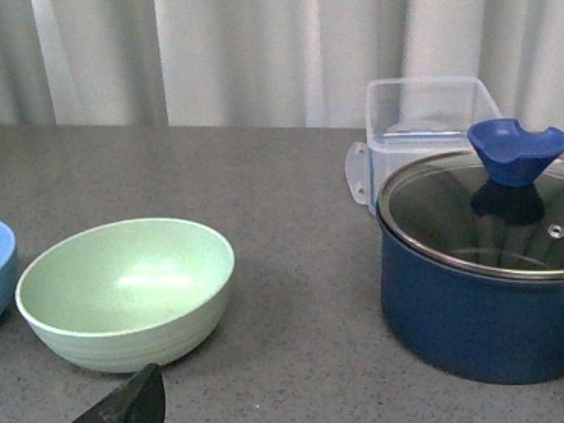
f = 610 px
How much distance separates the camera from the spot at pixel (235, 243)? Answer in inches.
20.9
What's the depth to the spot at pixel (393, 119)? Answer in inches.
28.5
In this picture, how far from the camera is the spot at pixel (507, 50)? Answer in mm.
724
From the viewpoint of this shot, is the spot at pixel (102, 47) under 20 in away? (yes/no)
no
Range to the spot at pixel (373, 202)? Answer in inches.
22.1
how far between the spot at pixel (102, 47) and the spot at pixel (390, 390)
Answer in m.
0.585
